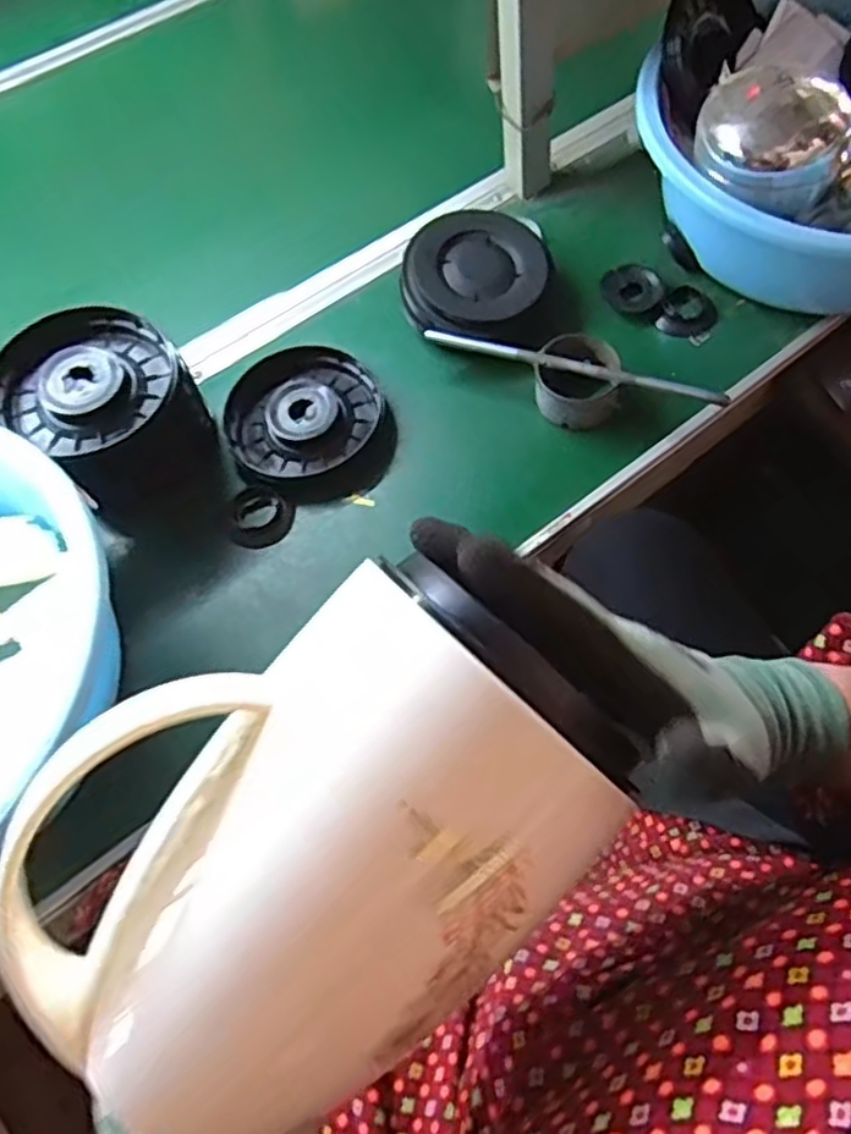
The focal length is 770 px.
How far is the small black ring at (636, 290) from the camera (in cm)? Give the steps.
Endpoints: (599, 290), (666, 290)
Physical size ≈ 6.8 cm
Size in pixels = 666 - 599 = 67 px
Depth = focal length × physical size / size in pixels = 770 × 6.8 / 67 = 78.1 cm
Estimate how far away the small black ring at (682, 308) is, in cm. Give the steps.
Endpoints: (655, 318), (717, 318)
Physical size ≈ 6.4 cm
Size in pixels = 717 - 655 = 62 px
Depth = focal length × physical size / size in pixels = 770 × 6.4 / 62 = 79.5 cm
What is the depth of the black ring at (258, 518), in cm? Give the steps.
Endpoints: (229, 517), (295, 517)
Physical size ≈ 5.9 cm
Size in pixels = 295 - 229 = 66 px
Depth = focal length × physical size / size in pixels = 770 × 5.9 / 66 = 68.8 cm
